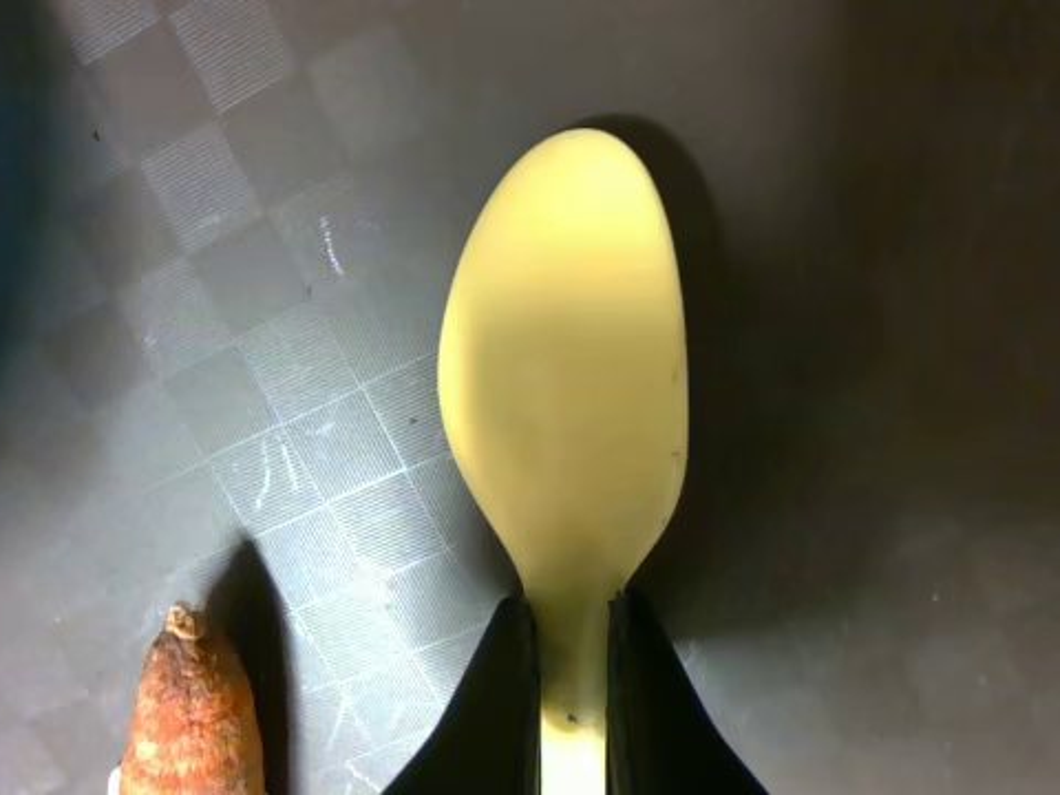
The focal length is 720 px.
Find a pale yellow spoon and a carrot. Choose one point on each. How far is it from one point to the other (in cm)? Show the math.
Pale yellow spoon: pixel (562, 363), depth ≈ 8.8 cm
Carrot: pixel (195, 738), depth ≈ 9.3 cm
Offset across the image ≈ 6.9 cm
Depth offset = 9.3 - 8.8 = 0.5 cm
Straight-line distance = sqrt(offset across the image^2 + depth offset^2) = sqrt(6.9^2 + 0.5^2) = 6.9 cm
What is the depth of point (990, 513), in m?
0.092
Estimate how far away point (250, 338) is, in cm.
9.5
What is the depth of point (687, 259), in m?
0.088
